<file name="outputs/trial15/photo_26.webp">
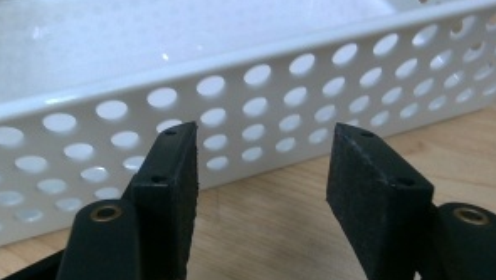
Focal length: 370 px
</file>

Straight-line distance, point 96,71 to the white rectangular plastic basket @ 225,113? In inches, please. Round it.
5
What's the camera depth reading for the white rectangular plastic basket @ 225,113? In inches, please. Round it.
4
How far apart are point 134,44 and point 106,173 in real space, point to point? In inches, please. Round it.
5
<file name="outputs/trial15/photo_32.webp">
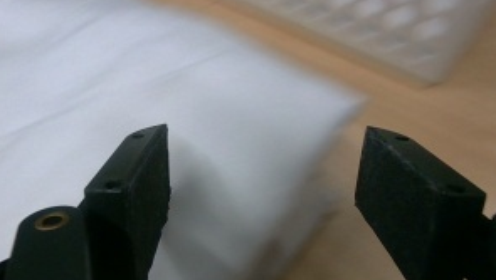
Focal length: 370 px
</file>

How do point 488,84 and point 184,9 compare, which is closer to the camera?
point 488,84
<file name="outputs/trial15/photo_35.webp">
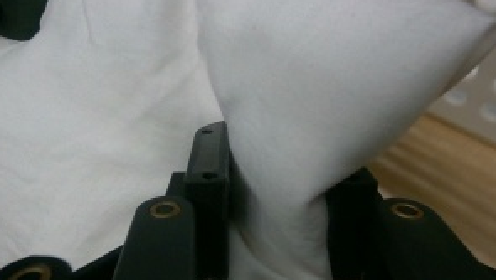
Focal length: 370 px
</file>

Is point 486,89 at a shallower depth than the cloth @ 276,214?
nope
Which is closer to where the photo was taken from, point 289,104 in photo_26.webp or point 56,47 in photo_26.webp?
point 289,104 in photo_26.webp
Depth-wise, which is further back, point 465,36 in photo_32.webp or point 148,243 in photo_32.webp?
point 465,36 in photo_32.webp
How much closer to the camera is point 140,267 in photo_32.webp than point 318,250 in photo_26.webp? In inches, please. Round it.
3
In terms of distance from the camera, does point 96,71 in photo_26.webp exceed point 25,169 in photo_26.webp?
yep
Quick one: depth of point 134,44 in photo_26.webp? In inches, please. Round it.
9
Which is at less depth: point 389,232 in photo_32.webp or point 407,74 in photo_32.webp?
point 389,232 in photo_32.webp
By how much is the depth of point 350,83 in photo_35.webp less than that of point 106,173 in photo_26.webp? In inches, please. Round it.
2
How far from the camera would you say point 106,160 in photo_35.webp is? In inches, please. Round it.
4
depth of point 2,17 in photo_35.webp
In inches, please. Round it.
6
